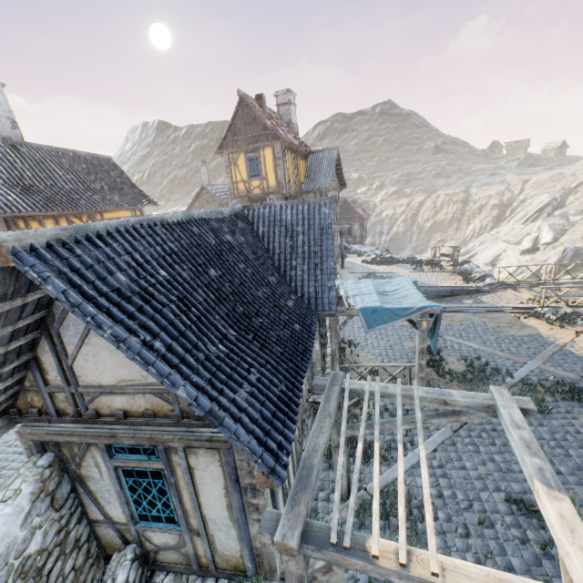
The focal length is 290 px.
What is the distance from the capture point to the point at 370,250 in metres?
32.5

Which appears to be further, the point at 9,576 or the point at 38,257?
the point at 9,576

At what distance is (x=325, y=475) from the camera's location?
7168mm

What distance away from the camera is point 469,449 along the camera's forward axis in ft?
24.4

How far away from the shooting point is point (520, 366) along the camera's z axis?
413 inches

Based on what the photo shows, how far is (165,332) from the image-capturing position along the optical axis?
3.69 m

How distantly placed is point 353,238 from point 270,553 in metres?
36.6

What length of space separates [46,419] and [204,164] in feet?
120

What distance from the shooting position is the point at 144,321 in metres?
3.51

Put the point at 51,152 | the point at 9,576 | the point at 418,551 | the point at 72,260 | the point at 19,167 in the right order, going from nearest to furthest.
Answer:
the point at 418,551, the point at 72,260, the point at 9,576, the point at 19,167, the point at 51,152

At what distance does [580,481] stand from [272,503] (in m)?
6.92

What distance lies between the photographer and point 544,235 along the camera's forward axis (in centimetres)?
3769

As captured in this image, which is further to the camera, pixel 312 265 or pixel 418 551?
pixel 312 265

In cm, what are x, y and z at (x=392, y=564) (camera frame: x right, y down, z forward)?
(99, 267, 286)

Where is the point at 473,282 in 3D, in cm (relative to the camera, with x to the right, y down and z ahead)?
(1220, -58, 1956)

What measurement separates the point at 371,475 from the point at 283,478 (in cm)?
478

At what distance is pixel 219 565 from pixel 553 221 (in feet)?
166

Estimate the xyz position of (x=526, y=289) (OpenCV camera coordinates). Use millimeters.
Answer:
(13881, -135, 17250)

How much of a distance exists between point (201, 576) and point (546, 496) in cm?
551

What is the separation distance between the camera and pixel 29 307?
371cm

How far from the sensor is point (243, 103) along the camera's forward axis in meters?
18.1

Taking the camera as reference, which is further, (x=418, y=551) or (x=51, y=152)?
(x=51, y=152)

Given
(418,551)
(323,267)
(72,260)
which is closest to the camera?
(418,551)
